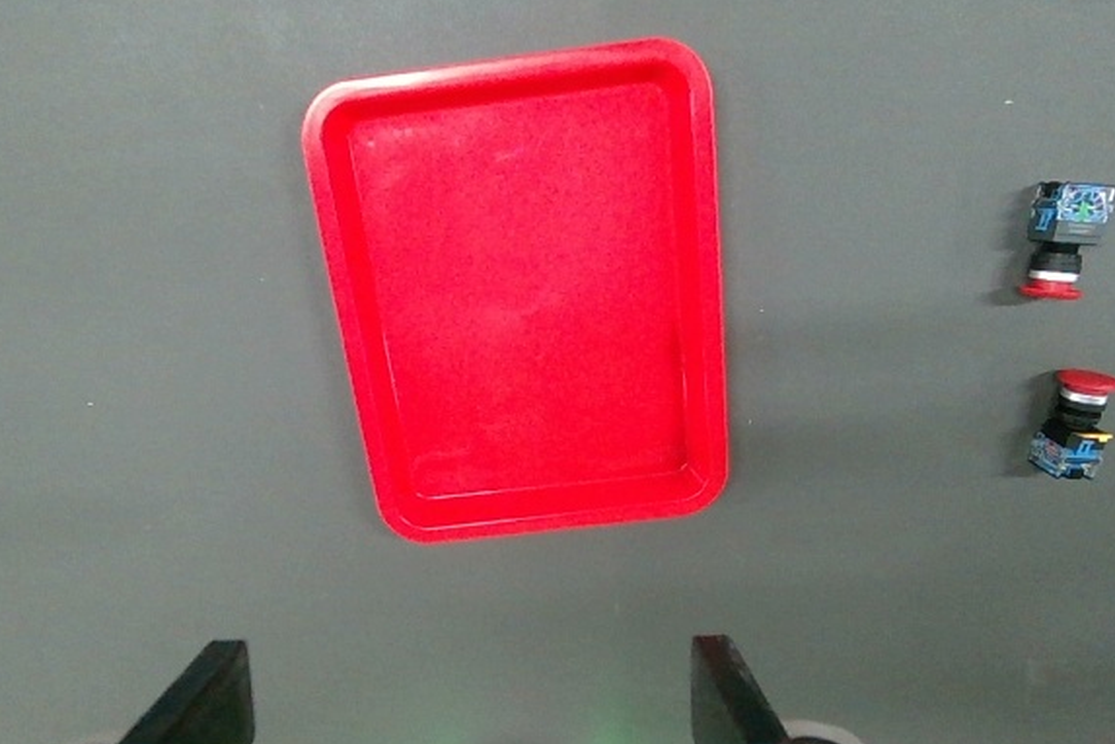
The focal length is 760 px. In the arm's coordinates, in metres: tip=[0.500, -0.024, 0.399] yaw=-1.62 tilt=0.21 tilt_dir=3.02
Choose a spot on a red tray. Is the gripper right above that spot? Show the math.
Red tray: at (526, 298)
Where the gripper would land: (515, 322)
Error right in the picture: about 0.008 m
Error up in the picture: about 0.017 m
Picture right, in the arm's axes = (cos(yaw), sin(yaw)) = (cos(-1.62), sin(-1.62)) = (-0.049, -0.999)
Picture up, in the arm's axes = (-sin(yaw), cos(yaw)) = (0.999, -0.049)
Move = error right * picture right + error up * picture up = 0.008 * (-0.049, -0.999) + 0.017 * (0.999, -0.049) = (0.017, -0.009) m
New position = tip + move = (0.500, -0.024) + (0.017, -0.009) = (0.517, -0.033) m
Distance to move = sqrt(0.017^2 + (-0.009)^2) = 0.019 m
Lined up (within 0.02 m)? 0.019 < 0.02, so yes
